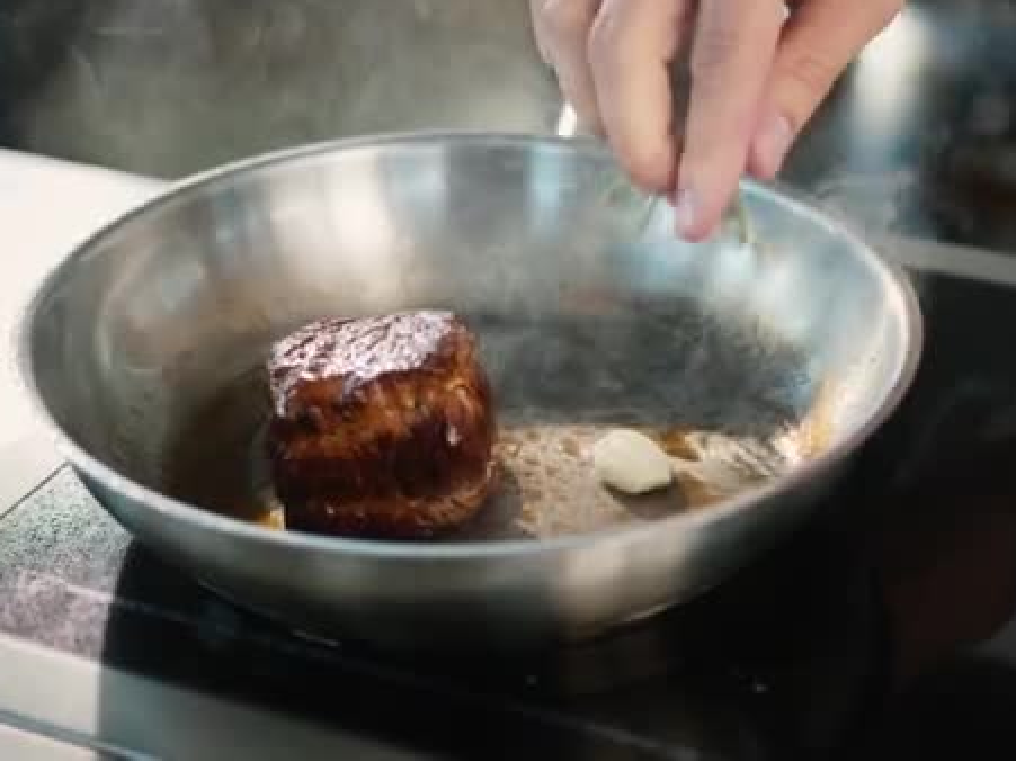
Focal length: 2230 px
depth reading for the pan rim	54.5 cm.
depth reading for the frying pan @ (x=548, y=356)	75.5 cm.
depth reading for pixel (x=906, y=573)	63.8 cm.
